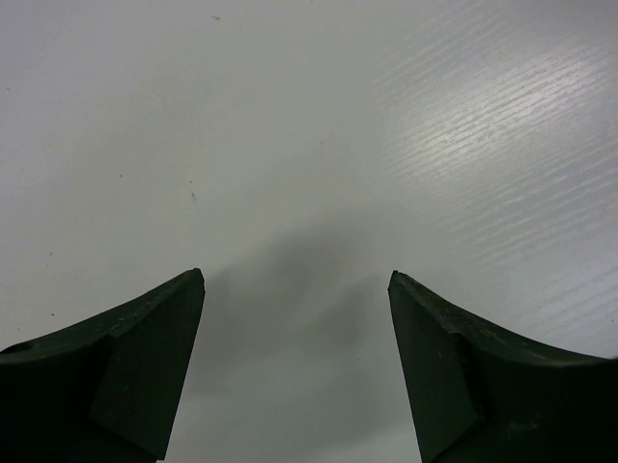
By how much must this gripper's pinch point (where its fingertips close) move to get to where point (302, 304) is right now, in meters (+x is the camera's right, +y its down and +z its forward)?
(0.002, 0.019, 0.049)

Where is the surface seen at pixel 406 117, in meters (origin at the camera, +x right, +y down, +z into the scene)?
(0.045, -0.055, 0.181)

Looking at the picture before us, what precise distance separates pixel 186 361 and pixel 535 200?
163mm

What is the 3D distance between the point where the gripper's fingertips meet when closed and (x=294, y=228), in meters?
0.051

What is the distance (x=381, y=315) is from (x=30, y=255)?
212mm

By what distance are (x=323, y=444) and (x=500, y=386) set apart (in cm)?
16.7

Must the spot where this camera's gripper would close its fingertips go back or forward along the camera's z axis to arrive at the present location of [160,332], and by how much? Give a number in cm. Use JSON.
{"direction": "back", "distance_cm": 4.0}

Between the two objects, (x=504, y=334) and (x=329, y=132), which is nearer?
(x=504, y=334)

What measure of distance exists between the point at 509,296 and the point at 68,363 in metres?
0.176

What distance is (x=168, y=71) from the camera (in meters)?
0.202

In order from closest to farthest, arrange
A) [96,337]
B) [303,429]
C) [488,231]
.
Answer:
[96,337], [488,231], [303,429]

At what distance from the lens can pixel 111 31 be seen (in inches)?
8.15

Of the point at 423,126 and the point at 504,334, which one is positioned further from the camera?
the point at 423,126

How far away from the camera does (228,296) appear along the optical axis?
20.5cm

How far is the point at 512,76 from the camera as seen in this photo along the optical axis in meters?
0.171

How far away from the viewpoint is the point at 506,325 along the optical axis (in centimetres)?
17.9

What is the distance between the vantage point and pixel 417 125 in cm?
18.0

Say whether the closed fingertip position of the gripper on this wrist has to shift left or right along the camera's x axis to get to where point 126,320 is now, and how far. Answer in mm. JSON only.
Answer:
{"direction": "left", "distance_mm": 40}

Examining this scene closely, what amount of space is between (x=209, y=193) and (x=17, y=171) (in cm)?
12.5

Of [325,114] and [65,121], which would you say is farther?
[65,121]

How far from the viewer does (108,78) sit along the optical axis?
0.687ft

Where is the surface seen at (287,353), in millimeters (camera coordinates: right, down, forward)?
(-14, 65, 201)

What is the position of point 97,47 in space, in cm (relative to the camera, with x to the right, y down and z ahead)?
(-12.1, -10.3, 20.9)

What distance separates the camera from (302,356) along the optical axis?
0.656ft

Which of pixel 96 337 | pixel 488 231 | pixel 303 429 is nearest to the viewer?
pixel 96 337

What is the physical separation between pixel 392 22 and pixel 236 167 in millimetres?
104

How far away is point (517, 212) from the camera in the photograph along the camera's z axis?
17.4cm
